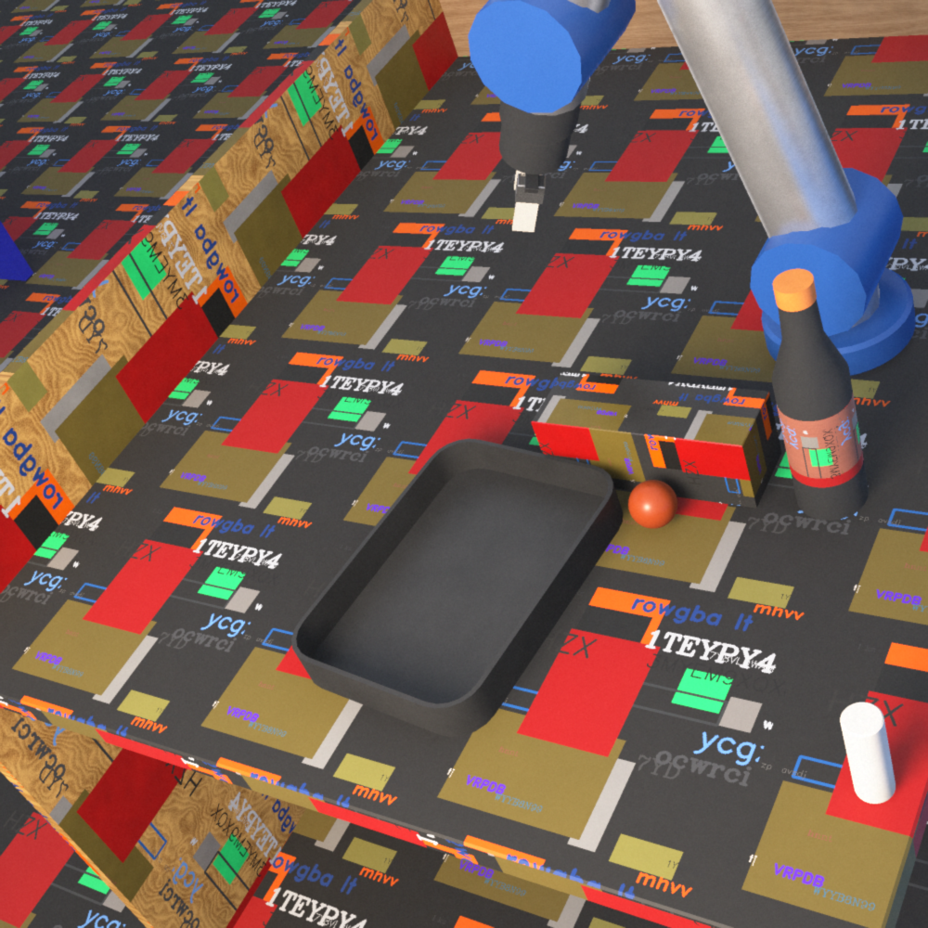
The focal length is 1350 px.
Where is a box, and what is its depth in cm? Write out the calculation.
Position in the image: (664, 434)
Endpoints: (650, 479), (664, 381)
Size in pixels = √((664 − 650)² + (479 − 381)²) = 99 px
Real size ≈ 8.8 cm
Depth = focal length × real size / size in pixels = 1350 × 8.8 / 99 = 120.0 cm
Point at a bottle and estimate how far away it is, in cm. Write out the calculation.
Position in the image: (816, 406)
Endpoints: (776, 400), (852, 388)
Size in pixels = √((852 − 776)² + (400 − 388)²) = 77 px
Real size ≈ 5.9 cm
Depth = focal length × real size / size in pixels = 1350 × 5.9 / 77 = 103.4 cm
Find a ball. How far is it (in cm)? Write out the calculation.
Position in the image: (652, 504)
Endpoints: (635, 486), (670, 521)
Size in pixels = √((670 − 635)² + (521 − 486)²) = 49 px
Real size ≈ 4.2 cm
Depth = focal length × real size / size in pixels = 1350 × 4.2 / 49 = 115.7 cm
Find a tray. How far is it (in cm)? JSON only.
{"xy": [459, 585], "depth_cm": 121.1}
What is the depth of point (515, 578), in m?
1.195
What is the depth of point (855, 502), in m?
1.126
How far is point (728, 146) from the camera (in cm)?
117.3
